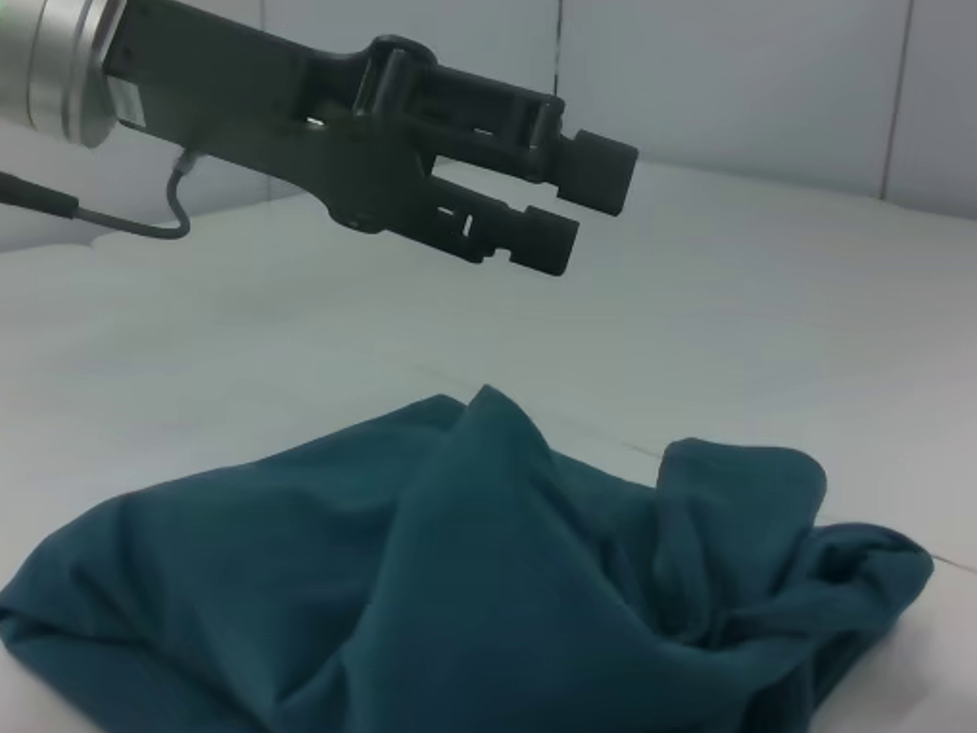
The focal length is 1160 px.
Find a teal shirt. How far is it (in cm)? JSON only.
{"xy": [411, 601], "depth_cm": 34.0}
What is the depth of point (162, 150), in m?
1.04
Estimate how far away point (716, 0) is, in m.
1.17
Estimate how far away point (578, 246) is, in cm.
95.8
